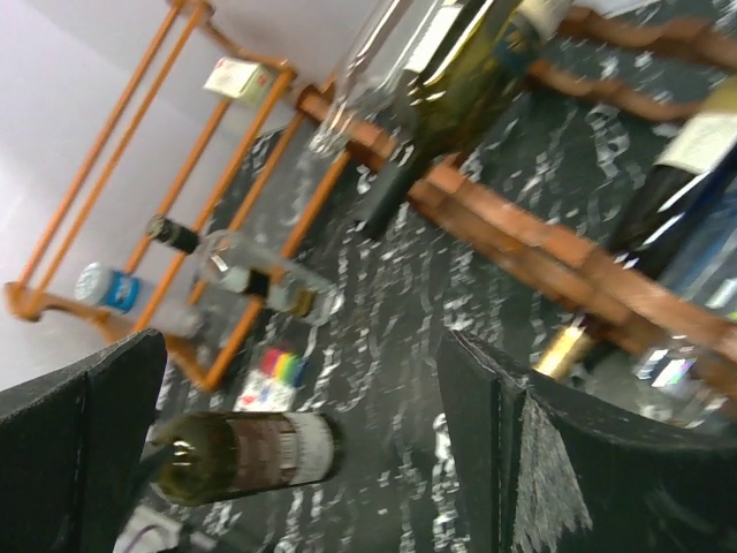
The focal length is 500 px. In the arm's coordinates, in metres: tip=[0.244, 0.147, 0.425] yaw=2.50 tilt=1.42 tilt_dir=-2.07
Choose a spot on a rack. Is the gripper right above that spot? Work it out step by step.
Rack: pixel (559, 262)
Going straight down, the gripper lands at: (628, 471)
Error right in the image ≈ 0.040 m (measured parallel to the ground, though from here the point appears left of the landing spot)
Error up in the image ≈ 0.081 m
Image right, in the arm's axes = (cos(yaw), sin(yaw)) = (cos(2.50), sin(2.50)) = (-0.801, 0.598)
Image up, in the arm's axes = (-sin(yaw), cos(yaw)) = (-0.598, -0.801)
Move = error right × image right + error up × image up = 0.040 × (-0.801, 0.598) + 0.081 × (-0.598, -0.801) = (-0.080, -0.041) m
Target = tip + move = (0.244, 0.147) + (-0.080, -0.041) = (0.164, 0.106) m
Length of the move = √((-0.080)² + (-0.041)²) = 0.090 m
Lined up (within 0.02 m)? 0.090 ≥ 0.02, so no
